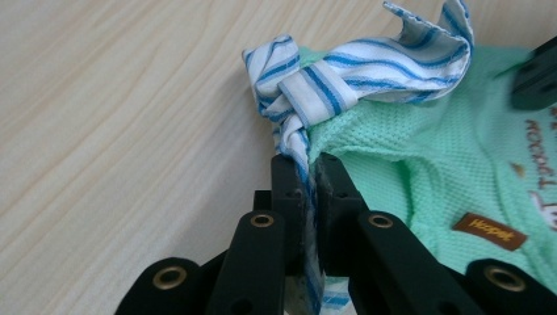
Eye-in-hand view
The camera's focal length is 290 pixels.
how far is the surface at (267, 93) from the surface at (4, 219) in real life
[1] 254mm
[2] 148mm
[3] 87mm
[2]
Which is at a greater distance from the camera, the surface at (267, 93) or the surface at (535, 196)?
[1] the surface at (535, 196)
[2] the surface at (267, 93)
[1]
Depth-wise, the surface at (55, 26) or the surface at (105, 235): which comes first?
[1] the surface at (55, 26)
[2] the surface at (105, 235)
[2]
Depth ordering question: the surface at (340, 88) in front of the surface at (4, 219) relative to the camera?
[1] No
[2] Yes
[2]
If I'm looking through this camera, how far away is the surface at (212, 183)?
[1] 336mm
[2] 154mm
[2]
Q: distance between the surface at (340, 88) and the surface at (212, 183)?
[1] 89mm
[2] 61mm
[1]
